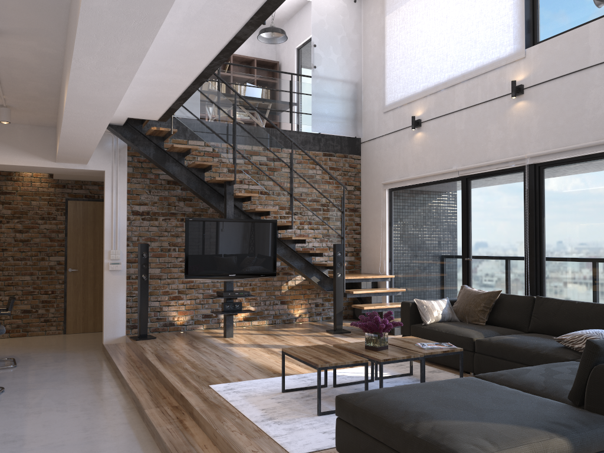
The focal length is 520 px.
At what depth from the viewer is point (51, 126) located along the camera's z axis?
6.53m

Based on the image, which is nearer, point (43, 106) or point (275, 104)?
point (43, 106)

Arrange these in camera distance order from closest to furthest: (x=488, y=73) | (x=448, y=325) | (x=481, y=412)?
(x=481, y=412)
(x=448, y=325)
(x=488, y=73)

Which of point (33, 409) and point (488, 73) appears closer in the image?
point (33, 409)

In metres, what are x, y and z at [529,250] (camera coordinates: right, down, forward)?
(2.45, 0.17, 5.62)

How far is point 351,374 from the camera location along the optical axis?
4722mm

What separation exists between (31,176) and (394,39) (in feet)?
19.3

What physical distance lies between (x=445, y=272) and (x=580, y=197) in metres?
2.10

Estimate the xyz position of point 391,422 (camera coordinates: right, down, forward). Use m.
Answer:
(0.42, 0.88, 2.45)

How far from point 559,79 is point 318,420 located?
4.17 meters

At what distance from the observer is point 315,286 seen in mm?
8152

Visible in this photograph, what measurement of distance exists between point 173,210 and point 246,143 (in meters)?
1.46

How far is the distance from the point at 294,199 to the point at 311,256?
101cm

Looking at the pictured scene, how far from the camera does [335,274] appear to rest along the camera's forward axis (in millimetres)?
7094

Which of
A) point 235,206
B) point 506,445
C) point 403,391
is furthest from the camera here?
point 235,206

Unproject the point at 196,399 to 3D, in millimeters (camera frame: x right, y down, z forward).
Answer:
(-806, 1256, 3979)

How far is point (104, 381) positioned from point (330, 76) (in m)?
5.54

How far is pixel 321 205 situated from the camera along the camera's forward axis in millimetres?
7132

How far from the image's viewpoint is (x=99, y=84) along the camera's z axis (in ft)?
11.2

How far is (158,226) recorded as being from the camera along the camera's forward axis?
280 inches

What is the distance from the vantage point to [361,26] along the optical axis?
8.57 metres

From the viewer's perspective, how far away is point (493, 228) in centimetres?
616

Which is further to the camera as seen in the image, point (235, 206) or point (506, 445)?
point (235, 206)
